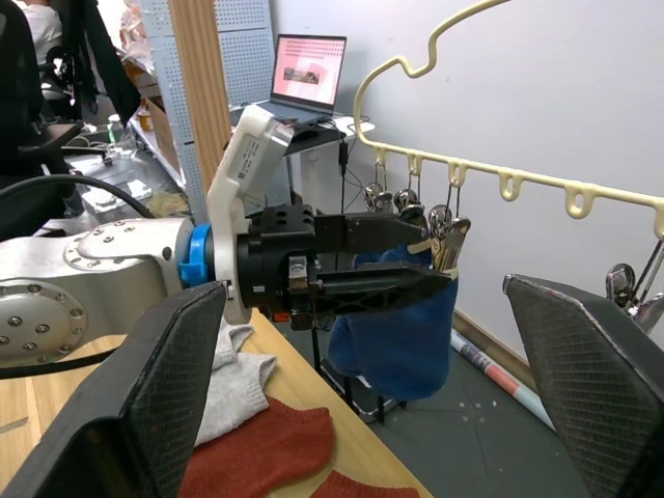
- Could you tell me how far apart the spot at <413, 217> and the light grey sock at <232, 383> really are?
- 0.256 metres
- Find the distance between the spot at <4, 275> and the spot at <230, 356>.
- 0.254 metres
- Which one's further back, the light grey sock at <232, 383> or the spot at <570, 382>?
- The light grey sock at <232, 383>
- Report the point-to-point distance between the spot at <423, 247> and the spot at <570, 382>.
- 0.175 metres
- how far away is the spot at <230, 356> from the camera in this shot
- 0.414 metres
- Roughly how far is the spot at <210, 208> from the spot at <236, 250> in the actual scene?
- 0.025 metres
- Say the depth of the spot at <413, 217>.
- 0.242 metres
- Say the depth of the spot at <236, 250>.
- 0.206 metres
